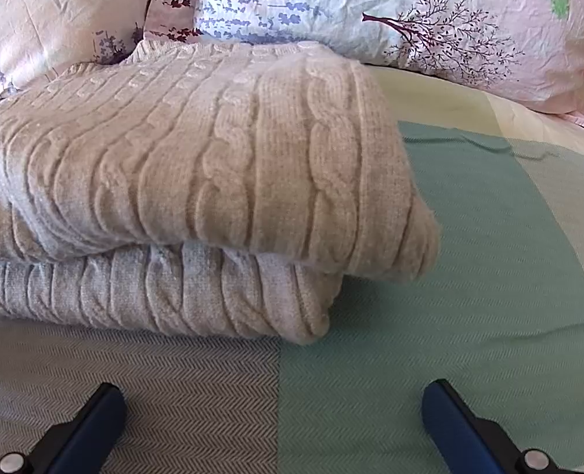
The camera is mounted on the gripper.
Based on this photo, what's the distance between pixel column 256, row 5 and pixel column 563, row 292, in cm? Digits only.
29.8
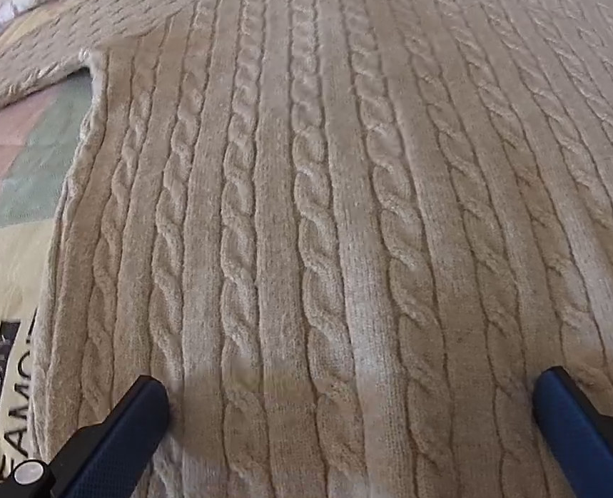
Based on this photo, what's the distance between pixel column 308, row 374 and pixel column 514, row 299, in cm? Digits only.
6.2
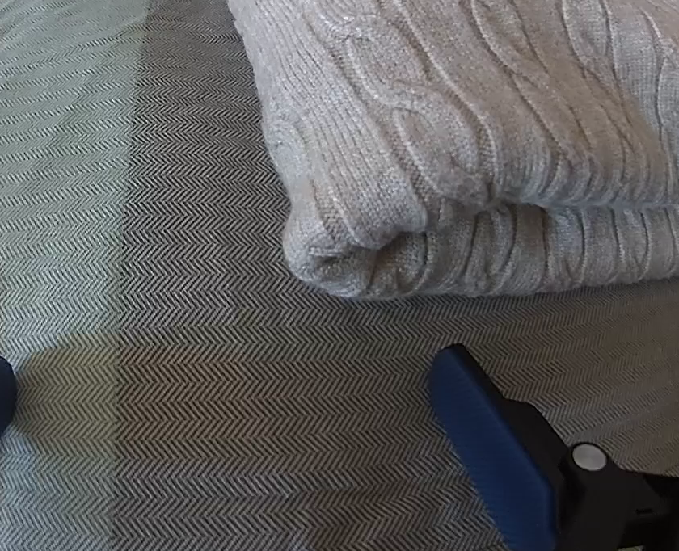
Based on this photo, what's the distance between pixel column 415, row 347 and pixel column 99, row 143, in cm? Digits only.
10.5
